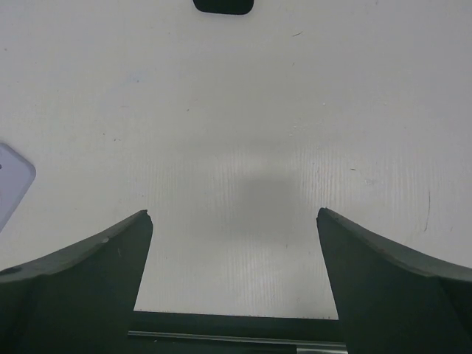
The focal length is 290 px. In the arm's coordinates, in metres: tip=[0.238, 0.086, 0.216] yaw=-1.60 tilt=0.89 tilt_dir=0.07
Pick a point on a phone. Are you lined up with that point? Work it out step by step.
Phone: pixel (17, 171)
Where the gripper would land, going straight down: (256, 196)
Gap right in the picture: about -0.326 m
Gap up in the picture: about 0.031 m
Picture right, in the arm's axes = (cos(yaw), sin(yaw)) = (cos(-1.60), sin(-1.60)) = (-0.029, -1.000)
Picture up, in the arm's axes = (-sin(yaw), cos(yaw)) = (1.000, -0.029)
Move = gap right * picture right + gap up * picture up = -0.326 * (-0.029, -1.000) + 0.031 * (1.000, -0.029) = (0.040, 0.325) m
Goal = tip + move = (0.238, 0.086) + (0.040, 0.325) = (0.278, 0.411) m
Distance to move = sqrt(0.040^2 + 0.325^2) = 0.327 m
Lined up (within 0.02 m)? 0.327 >= 0.02, so no
